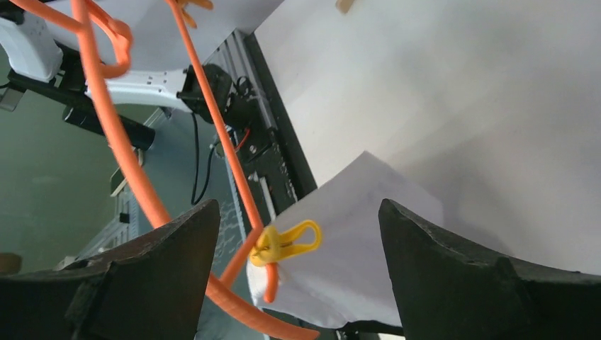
The additional distance from the camera to the surface at (300,37), beyond the surface at (564,223), is 13.1 in.
Between the surface at (166,75) and the surface at (131,231), the object deeper in the scene is the surface at (131,231).
The distance between the lens and the surface at (419,67) is 16.8 in.
